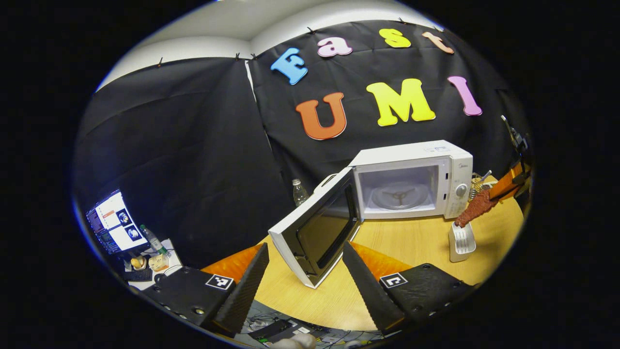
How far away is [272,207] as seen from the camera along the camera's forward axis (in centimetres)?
98.8

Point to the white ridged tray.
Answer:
(462, 241)

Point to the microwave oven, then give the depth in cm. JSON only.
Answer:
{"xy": [417, 179], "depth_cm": 52.3}

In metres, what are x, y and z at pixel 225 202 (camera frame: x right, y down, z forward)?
(-0.472, 0.165, 0.790)

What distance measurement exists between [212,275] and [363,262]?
10.6 cm

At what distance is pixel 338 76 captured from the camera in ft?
2.324

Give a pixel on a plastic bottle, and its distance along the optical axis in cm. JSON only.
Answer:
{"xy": [299, 192], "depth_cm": 57.4}

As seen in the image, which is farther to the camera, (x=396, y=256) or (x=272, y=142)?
(x=272, y=142)

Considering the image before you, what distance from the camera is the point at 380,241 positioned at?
0.407 meters

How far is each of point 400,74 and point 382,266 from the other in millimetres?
977

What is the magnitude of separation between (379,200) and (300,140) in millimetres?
608

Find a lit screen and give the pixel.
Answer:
(112,224)

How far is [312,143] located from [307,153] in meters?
0.076

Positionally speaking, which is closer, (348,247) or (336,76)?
(348,247)

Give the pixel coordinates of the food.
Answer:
(476, 208)

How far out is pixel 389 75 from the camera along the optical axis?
593mm

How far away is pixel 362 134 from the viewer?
78.8cm

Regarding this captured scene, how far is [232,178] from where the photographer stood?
2.667 ft

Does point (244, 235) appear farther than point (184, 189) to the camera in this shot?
Yes

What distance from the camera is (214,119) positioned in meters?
0.712

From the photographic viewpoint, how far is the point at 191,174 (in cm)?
65.7

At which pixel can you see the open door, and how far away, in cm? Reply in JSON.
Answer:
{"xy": [317, 227], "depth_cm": 31.8}

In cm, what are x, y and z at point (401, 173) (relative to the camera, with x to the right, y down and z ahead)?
(38.8, -1.7, 56.4)
